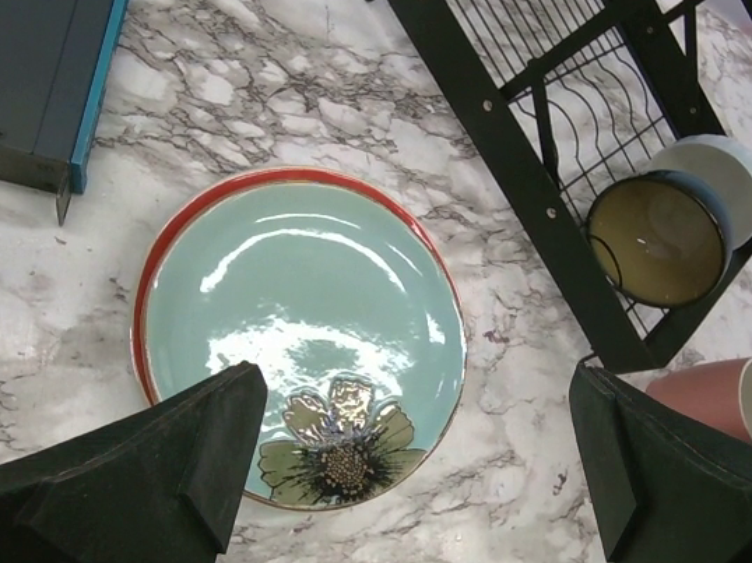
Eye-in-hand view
<question>Robot gripper question: is the white bowl at x=717, y=159 more than 20 cm from the fingertips in a straight line?
A: Yes B: No</question>
<answer>A</answer>
<question>Which should be considered closer to the gripper's fingertips, the flower at x=347, y=453 or the pink mug at x=738, y=397?
A: the pink mug B: the flower</question>
<answer>B</answer>
